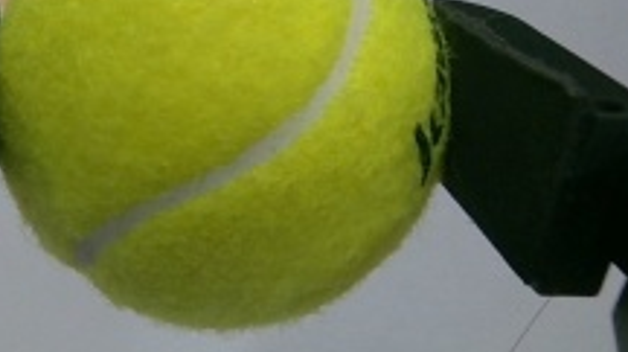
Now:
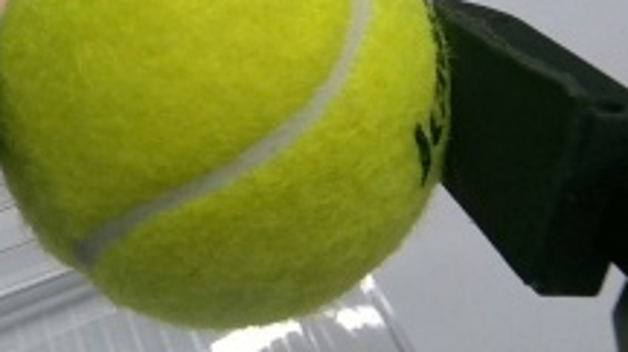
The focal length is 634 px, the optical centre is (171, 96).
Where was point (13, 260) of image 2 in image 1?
out of view
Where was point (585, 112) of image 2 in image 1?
on the gripper
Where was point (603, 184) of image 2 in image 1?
on the gripper
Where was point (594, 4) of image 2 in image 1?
hidden
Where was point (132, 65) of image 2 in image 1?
moved
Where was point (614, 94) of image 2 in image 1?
on the gripper
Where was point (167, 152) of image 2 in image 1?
moved
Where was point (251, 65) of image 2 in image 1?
moved
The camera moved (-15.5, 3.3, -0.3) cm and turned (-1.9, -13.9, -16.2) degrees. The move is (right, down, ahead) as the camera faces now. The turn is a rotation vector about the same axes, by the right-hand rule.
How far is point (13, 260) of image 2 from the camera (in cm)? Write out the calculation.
Match in image 1: out of view, so can't triangulate
Estimated depth ≈ 25.7 cm
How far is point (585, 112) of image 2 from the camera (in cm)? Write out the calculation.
Match in image 1: it moves with the camera, so can't triangulate
Estimated depth ≈ 7.5 cm
